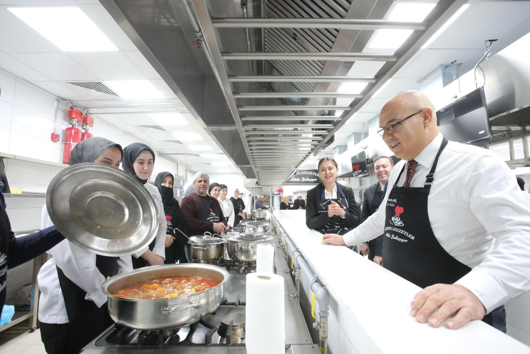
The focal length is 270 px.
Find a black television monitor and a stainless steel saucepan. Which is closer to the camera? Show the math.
Black television monitor: at (466, 119), depth ≈ 189.8 cm
Stainless steel saucepan: at (164, 306), depth ≈ 73.8 cm
Comparison: 73.8 < 189.8
Closer to the camera: stainless steel saucepan
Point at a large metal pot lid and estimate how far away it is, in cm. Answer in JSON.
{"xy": [102, 209], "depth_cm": 94.0}
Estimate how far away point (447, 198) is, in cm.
88.1
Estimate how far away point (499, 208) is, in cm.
75.3
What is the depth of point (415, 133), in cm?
98.2
